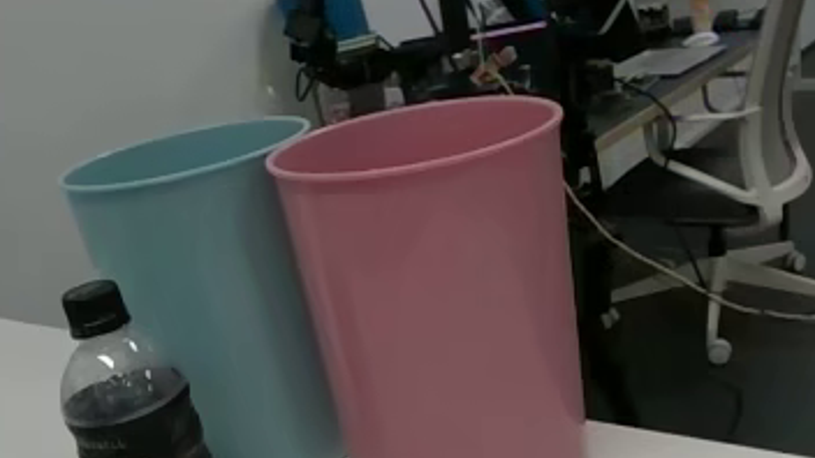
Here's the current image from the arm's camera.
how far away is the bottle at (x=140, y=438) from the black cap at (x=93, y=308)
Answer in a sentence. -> I'd say 2.8 inches.
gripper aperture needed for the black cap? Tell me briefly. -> Something like 1.1 inches.
